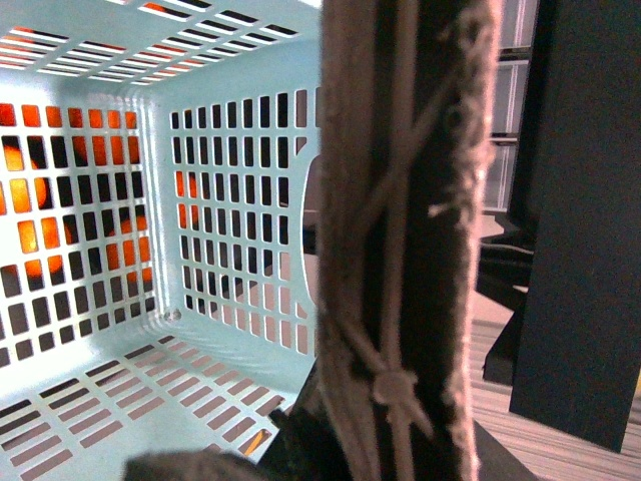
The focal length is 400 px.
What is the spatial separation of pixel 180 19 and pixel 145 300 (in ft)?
0.806

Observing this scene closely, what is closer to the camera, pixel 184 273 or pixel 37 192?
pixel 37 192

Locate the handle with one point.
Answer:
[402,200]

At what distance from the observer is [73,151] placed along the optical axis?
0.284 m

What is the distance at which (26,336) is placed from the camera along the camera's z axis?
0.281m

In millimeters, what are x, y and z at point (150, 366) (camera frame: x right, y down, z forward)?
(-136, 97, 320)

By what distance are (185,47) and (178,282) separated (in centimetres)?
21.3

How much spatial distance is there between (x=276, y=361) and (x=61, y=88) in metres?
0.252

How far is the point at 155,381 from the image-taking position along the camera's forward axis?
12.02 inches

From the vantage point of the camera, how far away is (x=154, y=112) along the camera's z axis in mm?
323

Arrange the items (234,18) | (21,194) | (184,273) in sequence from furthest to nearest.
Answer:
(184,273) > (21,194) > (234,18)

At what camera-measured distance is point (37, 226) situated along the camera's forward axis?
27.3cm

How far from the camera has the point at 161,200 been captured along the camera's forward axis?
0.348 metres

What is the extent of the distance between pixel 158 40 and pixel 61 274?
189mm

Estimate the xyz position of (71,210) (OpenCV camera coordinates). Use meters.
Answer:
(-0.182, -0.026, 0.290)

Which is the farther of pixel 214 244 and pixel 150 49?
pixel 214 244

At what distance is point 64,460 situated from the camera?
235mm

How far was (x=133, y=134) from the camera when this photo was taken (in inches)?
12.63
